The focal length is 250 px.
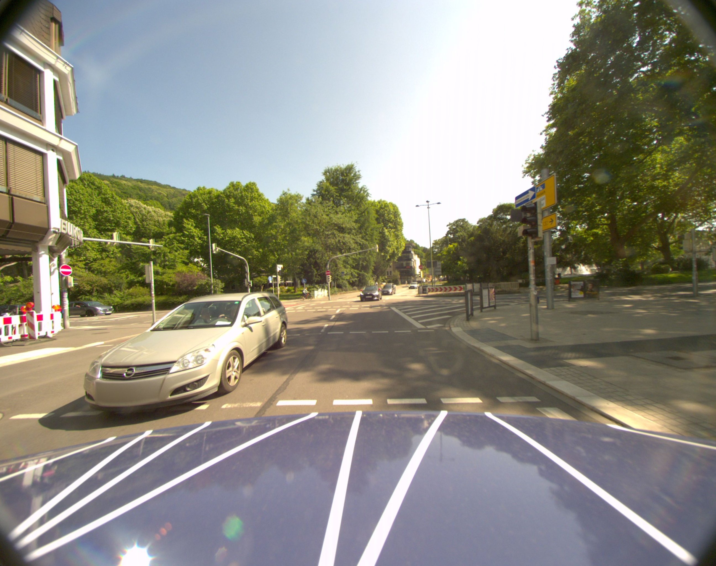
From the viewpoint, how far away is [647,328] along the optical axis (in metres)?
6.80

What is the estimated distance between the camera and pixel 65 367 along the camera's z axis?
639cm

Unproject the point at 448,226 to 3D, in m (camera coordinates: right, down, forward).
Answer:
(26.39, -17.61, 74.83)

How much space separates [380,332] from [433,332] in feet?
5.83

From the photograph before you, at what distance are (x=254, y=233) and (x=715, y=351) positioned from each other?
251 feet

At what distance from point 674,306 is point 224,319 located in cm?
1706

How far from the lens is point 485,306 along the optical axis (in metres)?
11.6

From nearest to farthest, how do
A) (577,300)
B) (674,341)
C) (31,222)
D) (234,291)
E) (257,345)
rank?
1. (257,345)
2. (674,341)
3. (31,222)
4. (577,300)
5. (234,291)

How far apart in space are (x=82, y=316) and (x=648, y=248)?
7450cm

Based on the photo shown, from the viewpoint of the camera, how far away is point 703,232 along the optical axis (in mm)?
41313

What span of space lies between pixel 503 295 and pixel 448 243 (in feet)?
175

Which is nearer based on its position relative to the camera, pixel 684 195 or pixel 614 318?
pixel 614 318

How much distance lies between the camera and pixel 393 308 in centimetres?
1614

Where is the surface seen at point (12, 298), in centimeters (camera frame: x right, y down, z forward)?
(-3961, 144, 2866)

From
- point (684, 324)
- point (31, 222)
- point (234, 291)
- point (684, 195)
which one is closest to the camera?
point (684, 324)

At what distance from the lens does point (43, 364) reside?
6.86m

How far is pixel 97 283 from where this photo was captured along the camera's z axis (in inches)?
1189

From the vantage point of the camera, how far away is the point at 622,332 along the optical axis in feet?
21.6

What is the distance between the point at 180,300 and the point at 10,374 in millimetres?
25154

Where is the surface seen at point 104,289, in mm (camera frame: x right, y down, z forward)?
(-30804, 454, 30310)

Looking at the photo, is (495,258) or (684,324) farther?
(495,258)

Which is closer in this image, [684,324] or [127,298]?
[684,324]

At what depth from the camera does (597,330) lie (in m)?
7.11
